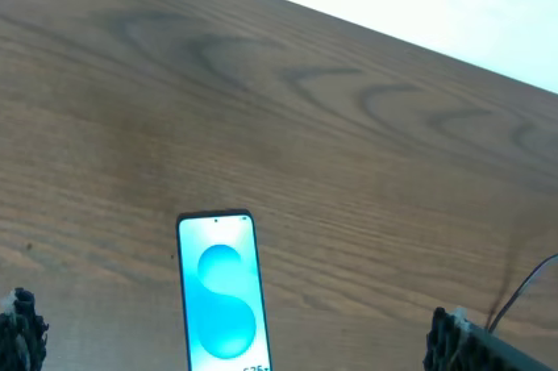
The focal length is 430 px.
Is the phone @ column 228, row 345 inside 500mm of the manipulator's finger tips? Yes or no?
yes
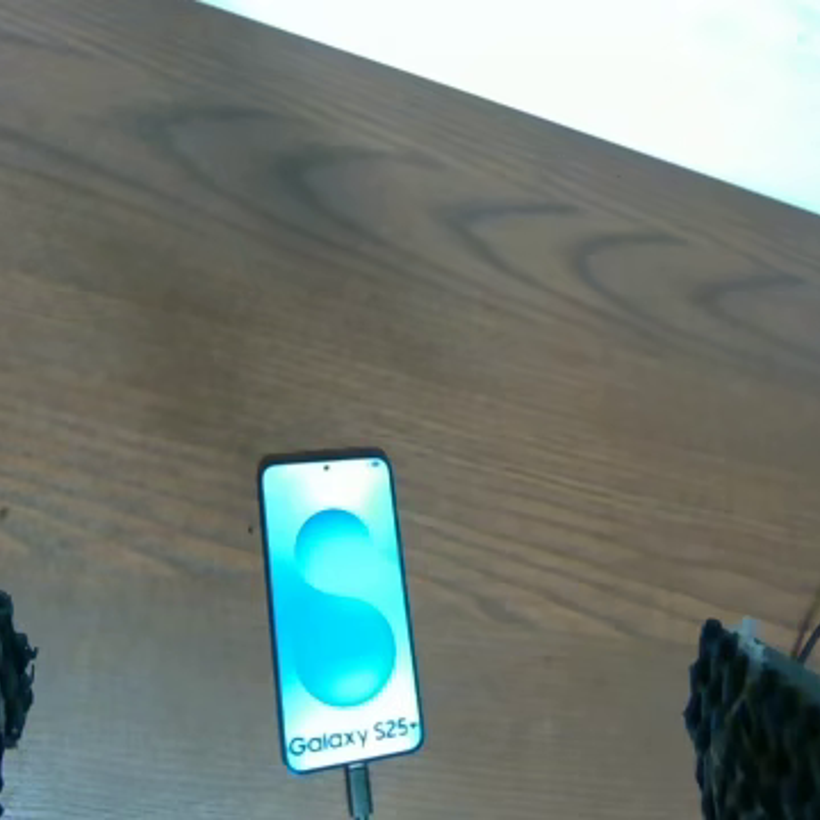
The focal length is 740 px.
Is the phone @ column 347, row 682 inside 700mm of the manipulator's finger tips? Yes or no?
yes
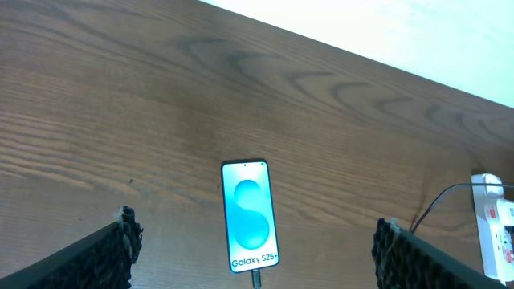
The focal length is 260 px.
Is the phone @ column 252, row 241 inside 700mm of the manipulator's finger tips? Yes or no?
yes
